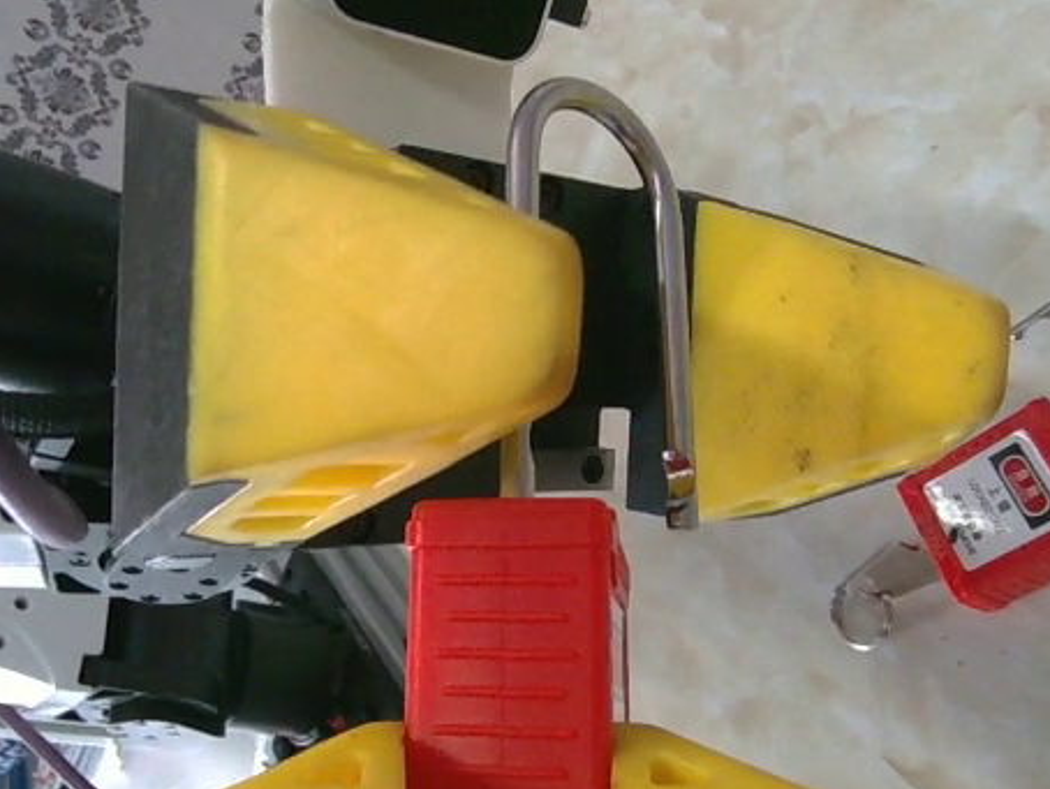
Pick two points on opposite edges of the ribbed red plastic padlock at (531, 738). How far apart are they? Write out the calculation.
Real size ≈ 1.9 cm
Edges: (402, 734), (610, 742)
Size in pixels = √((610 - 402)² + (742 - 734)²) = 208 px
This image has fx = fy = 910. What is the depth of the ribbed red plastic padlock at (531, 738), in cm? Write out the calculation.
Depth = focal length · real size / size in pixels = 910 · 1.9 / 208 = 8.3 cm
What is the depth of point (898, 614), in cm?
26.9
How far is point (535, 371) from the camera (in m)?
0.080
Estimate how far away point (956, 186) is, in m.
0.291
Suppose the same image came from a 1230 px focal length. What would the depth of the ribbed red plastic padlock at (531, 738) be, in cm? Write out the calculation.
Depth = focal length · real size / size in pixels = 1230 · 1.9 / 208 = 11.2 cm
